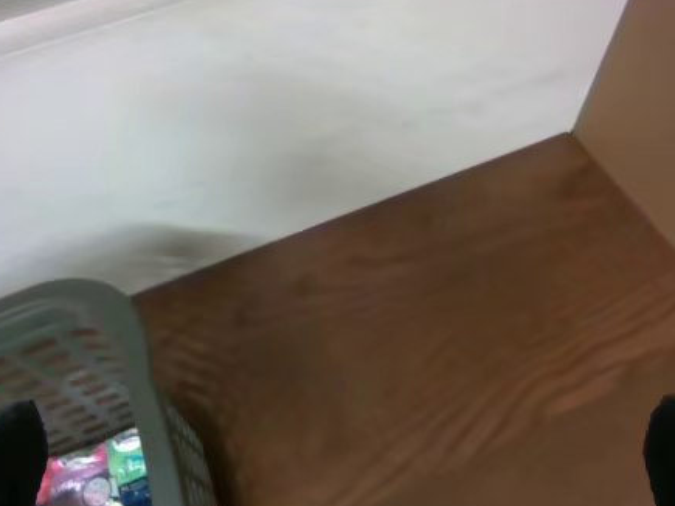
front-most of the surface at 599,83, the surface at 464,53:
The surface at 464,53
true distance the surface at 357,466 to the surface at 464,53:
47 centimetres
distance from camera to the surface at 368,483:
53 centimetres
